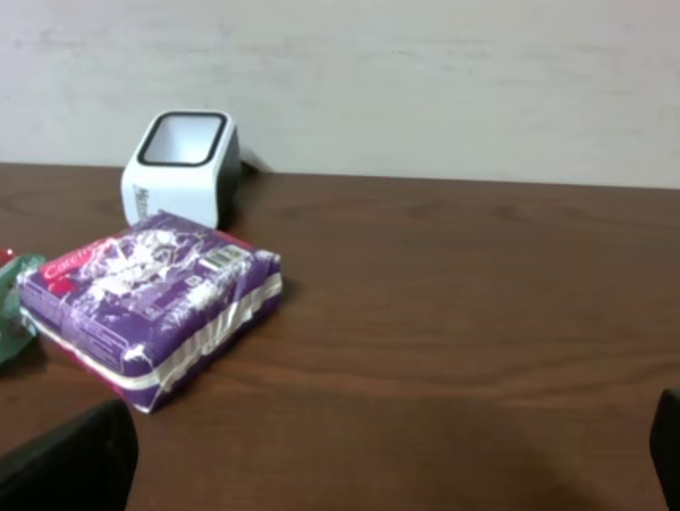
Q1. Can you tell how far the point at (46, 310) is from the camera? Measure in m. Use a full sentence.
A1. The point at (46, 310) sits 0.326 m from the camera.

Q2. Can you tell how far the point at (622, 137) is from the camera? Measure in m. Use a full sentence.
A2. The point at (622, 137) sits 0.546 m from the camera.

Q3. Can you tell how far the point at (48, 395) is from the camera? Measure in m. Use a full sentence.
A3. The point at (48, 395) sits 0.330 m from the camera.

